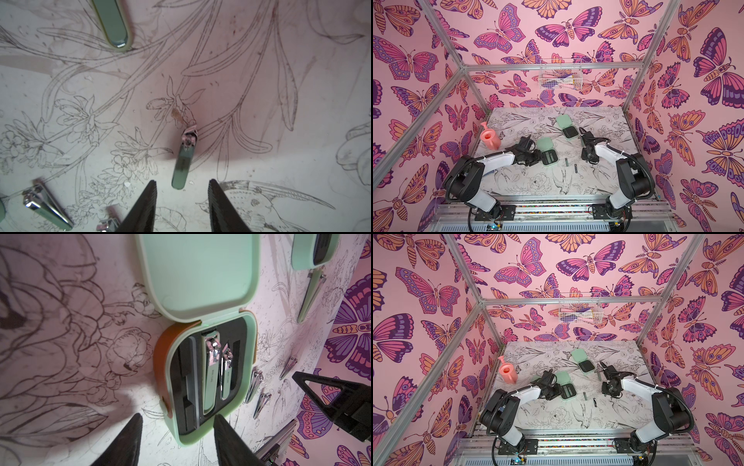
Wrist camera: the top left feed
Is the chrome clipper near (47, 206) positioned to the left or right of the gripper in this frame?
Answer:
left
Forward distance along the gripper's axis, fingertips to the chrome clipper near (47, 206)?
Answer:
10 mm
